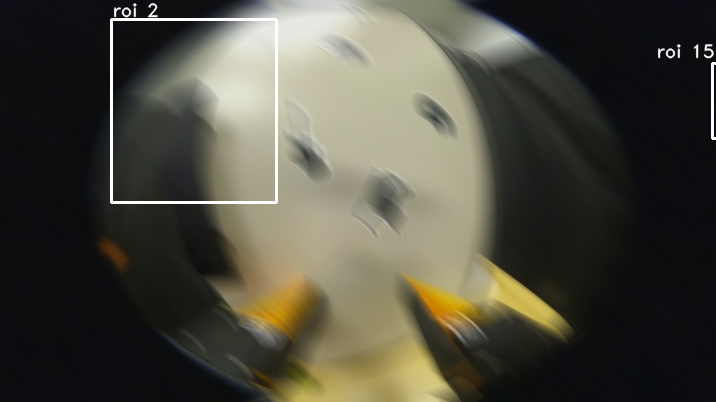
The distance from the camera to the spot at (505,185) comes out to 70.9cm.
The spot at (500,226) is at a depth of 75.6cm.
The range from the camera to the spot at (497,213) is 78.4cm.
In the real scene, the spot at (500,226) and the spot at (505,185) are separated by 26.1cm, point to point.
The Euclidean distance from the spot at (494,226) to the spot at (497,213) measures 9.0cm.
